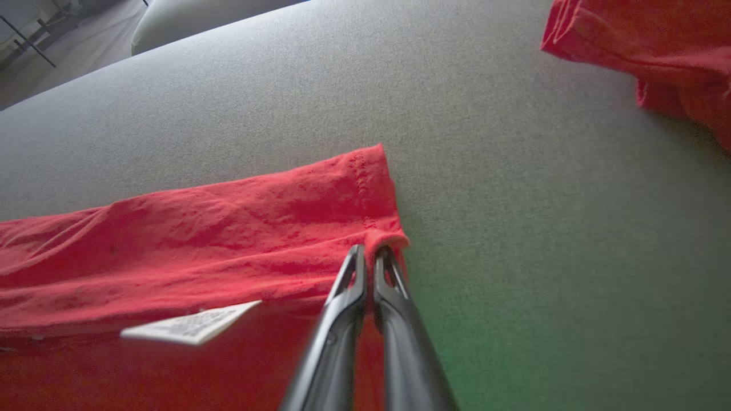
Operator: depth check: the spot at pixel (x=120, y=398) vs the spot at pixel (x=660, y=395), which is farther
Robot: the spot at pixel (x=120, y=398)
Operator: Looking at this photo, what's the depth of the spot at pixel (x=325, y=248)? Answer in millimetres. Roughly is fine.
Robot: 135 mm
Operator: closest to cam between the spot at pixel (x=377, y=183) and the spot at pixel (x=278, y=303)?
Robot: the spot at pixel (x=278, y=303)
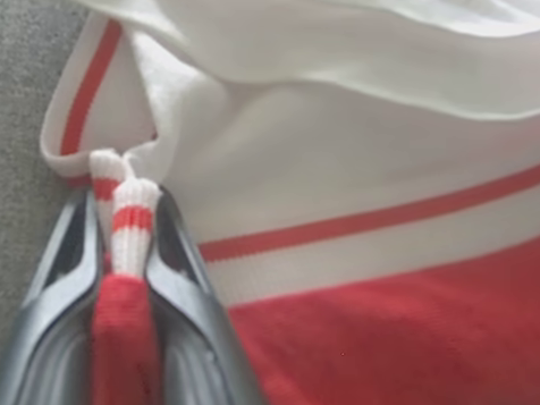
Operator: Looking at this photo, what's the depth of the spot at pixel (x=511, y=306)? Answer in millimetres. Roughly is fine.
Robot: 112 mm
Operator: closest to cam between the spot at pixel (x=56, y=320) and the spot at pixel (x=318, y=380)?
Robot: the spot at pixel (x=56, y=320)
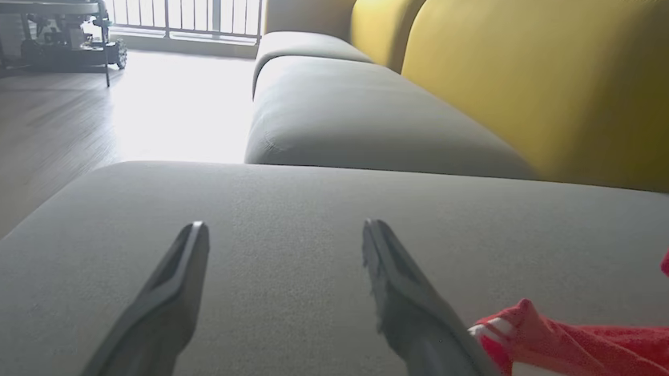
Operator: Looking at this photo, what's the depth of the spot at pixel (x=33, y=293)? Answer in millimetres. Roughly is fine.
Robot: 267 mm
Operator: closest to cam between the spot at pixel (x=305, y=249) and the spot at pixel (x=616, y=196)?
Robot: the spot at pixel (x=305, y=249)
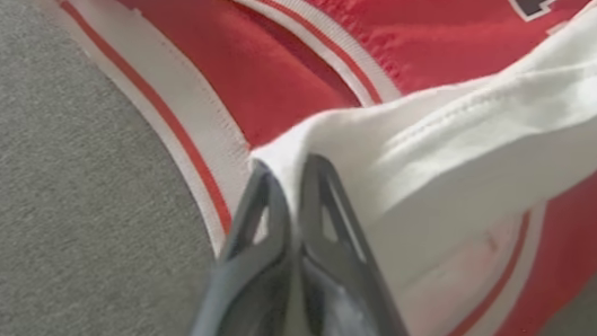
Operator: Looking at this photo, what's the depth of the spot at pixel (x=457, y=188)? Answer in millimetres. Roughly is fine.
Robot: 110 mm
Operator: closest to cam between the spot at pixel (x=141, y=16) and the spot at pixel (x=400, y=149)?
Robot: the spot at pixel (x=400, y=149)
